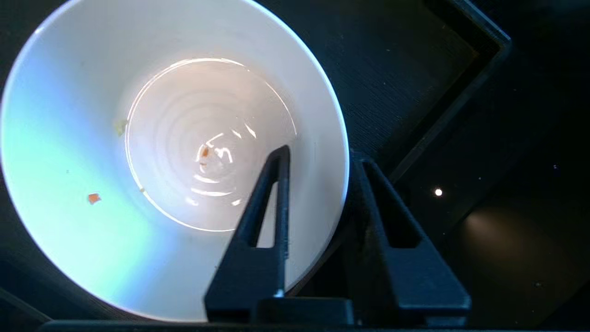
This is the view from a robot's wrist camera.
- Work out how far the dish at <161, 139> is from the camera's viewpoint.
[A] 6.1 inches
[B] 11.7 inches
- [A]
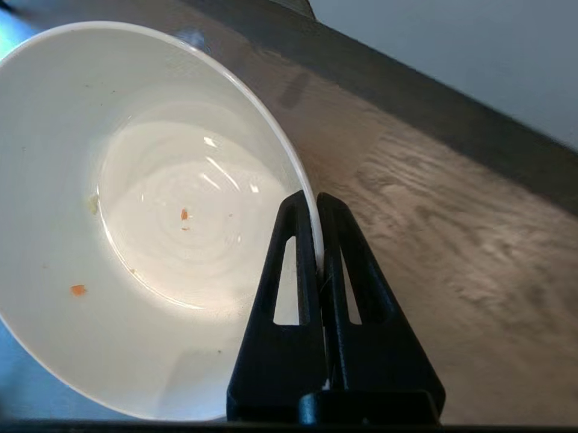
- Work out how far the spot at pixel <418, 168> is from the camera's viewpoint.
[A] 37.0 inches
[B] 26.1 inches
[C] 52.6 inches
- [B]
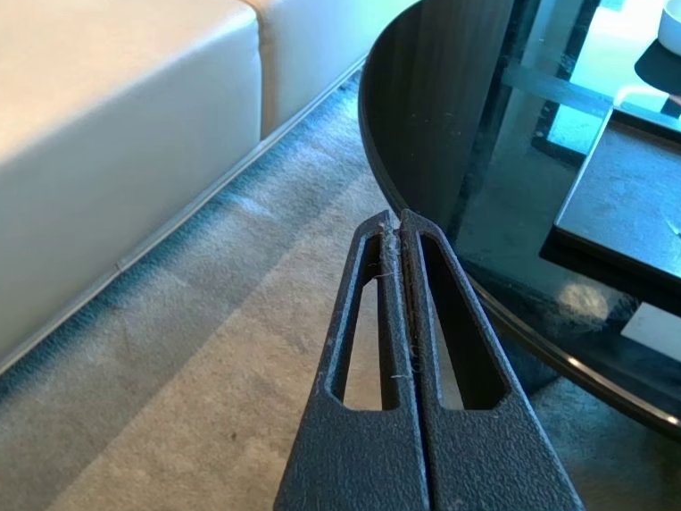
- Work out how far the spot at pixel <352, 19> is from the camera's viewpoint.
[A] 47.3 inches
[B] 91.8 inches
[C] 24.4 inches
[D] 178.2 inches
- [A]
